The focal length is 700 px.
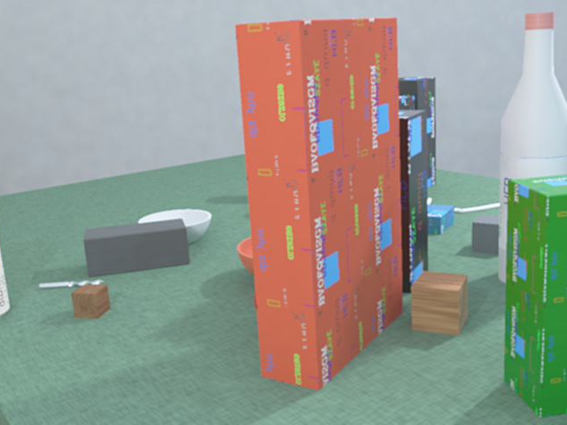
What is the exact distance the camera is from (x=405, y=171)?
0.76 meters

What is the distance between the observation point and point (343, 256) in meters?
0.61

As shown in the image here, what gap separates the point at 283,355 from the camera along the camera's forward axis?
1.971 feet

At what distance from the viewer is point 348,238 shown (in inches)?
24.16

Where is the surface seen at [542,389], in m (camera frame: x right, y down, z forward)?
(0.195, 0.133, 0.521)

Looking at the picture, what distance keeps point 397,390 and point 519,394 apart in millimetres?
98

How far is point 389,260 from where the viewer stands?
696mm

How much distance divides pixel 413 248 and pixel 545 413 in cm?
28.9

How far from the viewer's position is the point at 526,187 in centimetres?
51.4

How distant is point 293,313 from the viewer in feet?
1.91

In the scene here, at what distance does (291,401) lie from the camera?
57.6 cm

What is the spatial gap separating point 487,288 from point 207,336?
32.4 cm

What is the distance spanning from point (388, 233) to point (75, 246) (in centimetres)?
56.5

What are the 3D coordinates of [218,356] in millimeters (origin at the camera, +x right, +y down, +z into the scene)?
(-62, 138, 667)

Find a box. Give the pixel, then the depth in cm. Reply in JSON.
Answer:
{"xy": [322, 189], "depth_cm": 56.5}

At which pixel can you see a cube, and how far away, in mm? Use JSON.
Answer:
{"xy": [90, 301], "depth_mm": 775}
